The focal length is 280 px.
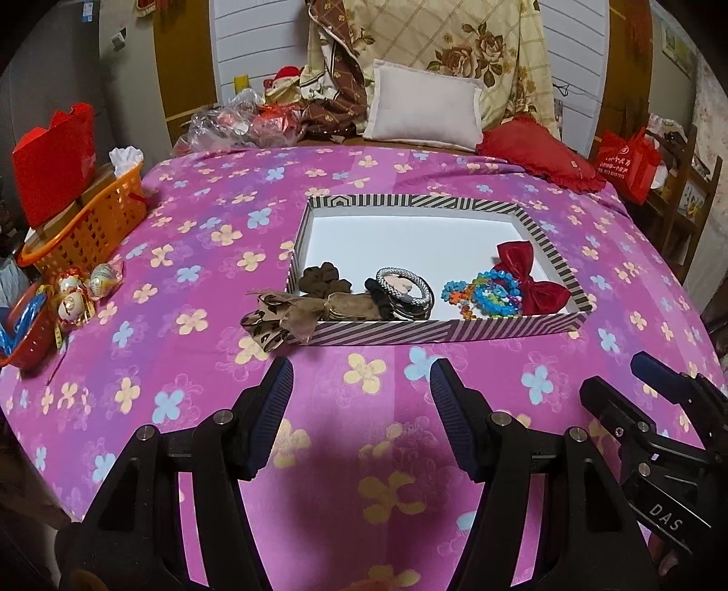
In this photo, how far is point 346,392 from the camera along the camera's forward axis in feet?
0.740

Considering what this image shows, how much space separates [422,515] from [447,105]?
1060 millimetres

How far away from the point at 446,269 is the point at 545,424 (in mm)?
210

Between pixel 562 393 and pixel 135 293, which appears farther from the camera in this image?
pixel 135 293

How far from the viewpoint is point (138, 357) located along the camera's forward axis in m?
0.237

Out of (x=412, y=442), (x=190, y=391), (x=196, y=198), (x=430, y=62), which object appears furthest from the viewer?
(x=430, y=62)

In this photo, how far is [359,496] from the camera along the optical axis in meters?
0.166

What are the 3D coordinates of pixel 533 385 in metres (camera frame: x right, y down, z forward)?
(0.165, 0.084, 0.221)

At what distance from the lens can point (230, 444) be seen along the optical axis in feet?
0.220

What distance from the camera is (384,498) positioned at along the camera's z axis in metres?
0.164

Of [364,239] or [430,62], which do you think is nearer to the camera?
[364,239]

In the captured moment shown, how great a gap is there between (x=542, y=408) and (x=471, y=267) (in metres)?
0.190

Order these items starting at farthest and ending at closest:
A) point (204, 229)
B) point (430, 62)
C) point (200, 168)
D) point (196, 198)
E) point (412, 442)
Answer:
point (430, 62) > point (200, 168) > point (196, 198) > point (204, 229) > point (412, 442)

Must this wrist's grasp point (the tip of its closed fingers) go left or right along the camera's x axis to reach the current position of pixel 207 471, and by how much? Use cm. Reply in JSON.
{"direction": "left", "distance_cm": 3.8}

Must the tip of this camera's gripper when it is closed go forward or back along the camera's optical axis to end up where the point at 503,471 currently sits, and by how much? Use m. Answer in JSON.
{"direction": "back", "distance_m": 0.076}

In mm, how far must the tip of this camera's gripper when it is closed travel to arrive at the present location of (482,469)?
78

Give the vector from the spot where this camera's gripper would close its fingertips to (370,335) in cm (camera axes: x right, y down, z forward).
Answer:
(0.9, -0.2, 11.0)

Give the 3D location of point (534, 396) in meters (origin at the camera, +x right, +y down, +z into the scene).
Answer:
(0.162, 0.092, 0.212)

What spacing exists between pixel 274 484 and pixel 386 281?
214mm

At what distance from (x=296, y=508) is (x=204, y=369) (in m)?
0.154

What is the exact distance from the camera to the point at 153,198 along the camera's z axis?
0.498 m

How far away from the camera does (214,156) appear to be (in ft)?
2.235

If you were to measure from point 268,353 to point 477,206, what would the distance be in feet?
1.179

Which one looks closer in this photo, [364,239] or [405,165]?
[364,239]

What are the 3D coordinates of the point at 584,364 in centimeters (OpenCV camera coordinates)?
(24.8, 7.4, 23.0)

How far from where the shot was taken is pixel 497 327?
239 mm

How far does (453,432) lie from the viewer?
3.32 inches
